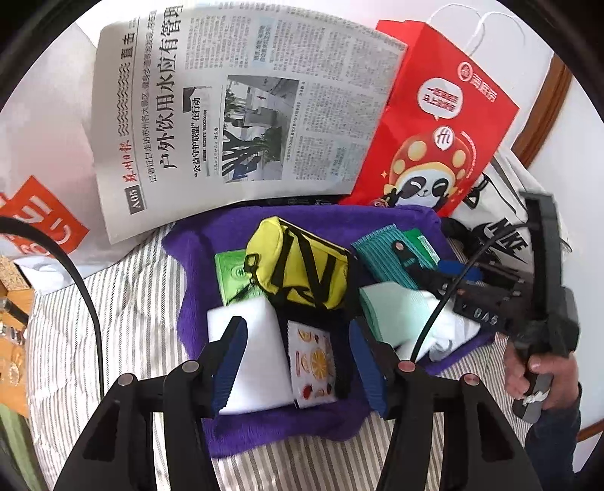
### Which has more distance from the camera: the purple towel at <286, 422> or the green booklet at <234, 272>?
green booklet

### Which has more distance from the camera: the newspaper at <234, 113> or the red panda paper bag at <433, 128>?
red panda paper bag

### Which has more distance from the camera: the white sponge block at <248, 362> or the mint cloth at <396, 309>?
mint cloth

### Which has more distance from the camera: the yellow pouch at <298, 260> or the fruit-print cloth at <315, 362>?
yellow pouch

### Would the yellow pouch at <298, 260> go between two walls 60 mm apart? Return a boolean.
False

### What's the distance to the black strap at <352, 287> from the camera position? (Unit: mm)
214

